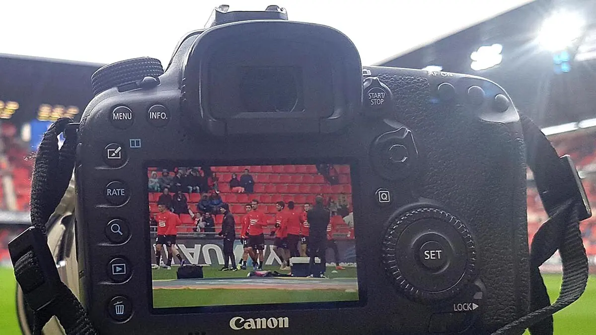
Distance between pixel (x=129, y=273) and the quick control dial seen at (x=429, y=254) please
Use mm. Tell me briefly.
approx 89 millimeters

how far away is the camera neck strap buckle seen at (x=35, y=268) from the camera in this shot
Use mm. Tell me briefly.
About 271 millimeters.

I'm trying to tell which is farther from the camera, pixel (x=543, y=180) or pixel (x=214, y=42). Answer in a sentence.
Pixel (x=543, y=180) is more distant.

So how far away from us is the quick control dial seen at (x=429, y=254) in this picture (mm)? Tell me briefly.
281 millimeters.

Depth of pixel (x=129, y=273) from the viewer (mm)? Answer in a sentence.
It's roughly 274 millimeters from the lens.

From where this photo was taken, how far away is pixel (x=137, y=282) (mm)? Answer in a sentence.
I'd estimate 274 millimeters.

